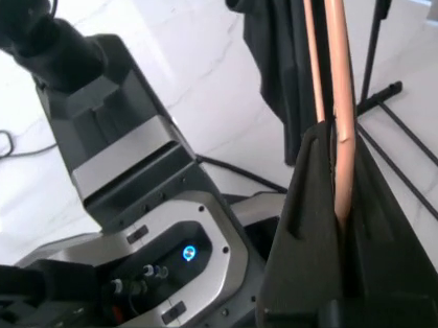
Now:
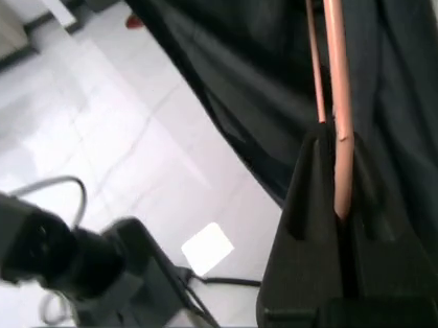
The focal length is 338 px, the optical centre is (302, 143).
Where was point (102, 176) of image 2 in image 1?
hidden
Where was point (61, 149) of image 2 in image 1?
out of view
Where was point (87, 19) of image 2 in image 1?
out of view
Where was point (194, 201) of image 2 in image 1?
[163, 75]
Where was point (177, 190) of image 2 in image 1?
[146, 61]
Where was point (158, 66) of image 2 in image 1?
out of view
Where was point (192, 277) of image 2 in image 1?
hidden
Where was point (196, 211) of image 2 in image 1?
[162, 85]
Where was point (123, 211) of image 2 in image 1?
hidden
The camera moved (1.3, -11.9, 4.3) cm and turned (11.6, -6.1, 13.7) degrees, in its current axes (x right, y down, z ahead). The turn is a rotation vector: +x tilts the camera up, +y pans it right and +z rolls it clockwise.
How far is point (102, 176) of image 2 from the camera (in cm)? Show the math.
Match in image 1: hidden, so can't triangulate
Estimated depth ≈ 178.6 cm
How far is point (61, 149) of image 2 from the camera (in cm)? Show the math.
Match in image 1: out of view, so can't triangulate
Estimated depth ≈ 205.4 cm
